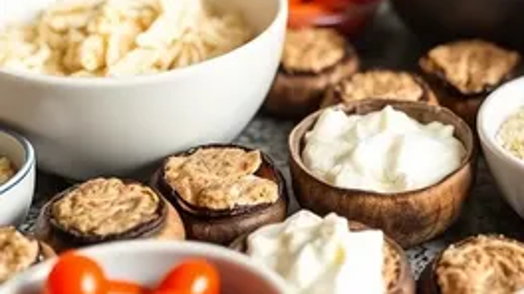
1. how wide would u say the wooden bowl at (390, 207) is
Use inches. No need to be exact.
3 in wide.
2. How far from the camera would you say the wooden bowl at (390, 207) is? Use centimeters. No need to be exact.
Estimated at 102 cm.
